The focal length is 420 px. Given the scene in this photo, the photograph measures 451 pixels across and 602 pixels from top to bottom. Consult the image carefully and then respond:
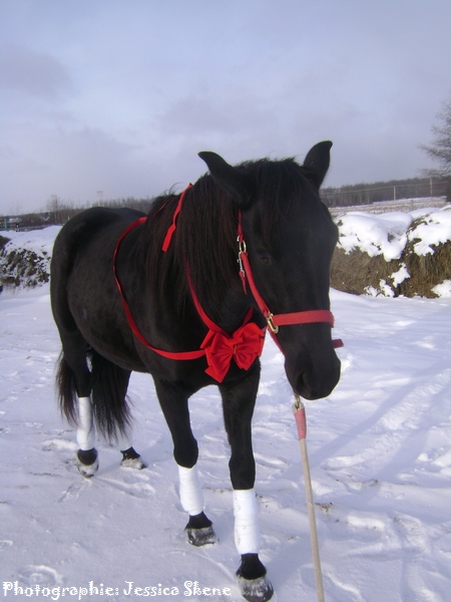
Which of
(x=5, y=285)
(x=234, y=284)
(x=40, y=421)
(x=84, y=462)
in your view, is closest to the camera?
(x=234, y=284)

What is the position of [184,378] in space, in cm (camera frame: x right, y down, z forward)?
(-20, 39, 212)

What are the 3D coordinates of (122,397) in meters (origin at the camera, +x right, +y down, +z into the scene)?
(-0.79, 0.74, 3.23)

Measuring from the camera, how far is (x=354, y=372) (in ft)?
15.0

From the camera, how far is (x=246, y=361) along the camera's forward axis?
2.01 meters

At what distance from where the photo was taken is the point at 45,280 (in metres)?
13.2

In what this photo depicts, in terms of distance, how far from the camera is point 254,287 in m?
1.63

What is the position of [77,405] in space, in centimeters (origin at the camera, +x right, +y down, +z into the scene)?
(-119, 85, 341)

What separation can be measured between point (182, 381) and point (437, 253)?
755 cm

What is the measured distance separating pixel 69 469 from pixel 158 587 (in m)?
1.39

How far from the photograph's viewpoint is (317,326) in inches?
59.2

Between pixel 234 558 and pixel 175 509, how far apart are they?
54cm

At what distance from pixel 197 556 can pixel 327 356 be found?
4.64ft

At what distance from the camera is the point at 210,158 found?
1596 millimetres

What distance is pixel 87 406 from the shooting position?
3199 millimetres

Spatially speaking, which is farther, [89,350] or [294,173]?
[89,350]

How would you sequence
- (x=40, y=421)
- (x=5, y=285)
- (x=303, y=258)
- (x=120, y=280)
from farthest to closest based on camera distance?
1. (x=5, y=285)
2. (x=40, y=421)
3. (x=120, y=280)
4. (x=303, y=258)

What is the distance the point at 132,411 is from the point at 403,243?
6.88 m

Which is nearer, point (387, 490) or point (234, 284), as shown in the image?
point (234, 284)

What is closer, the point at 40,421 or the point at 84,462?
the point at 84,462

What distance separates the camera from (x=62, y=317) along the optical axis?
3.28m

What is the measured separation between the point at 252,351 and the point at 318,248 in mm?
696

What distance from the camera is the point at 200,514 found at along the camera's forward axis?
2.27m
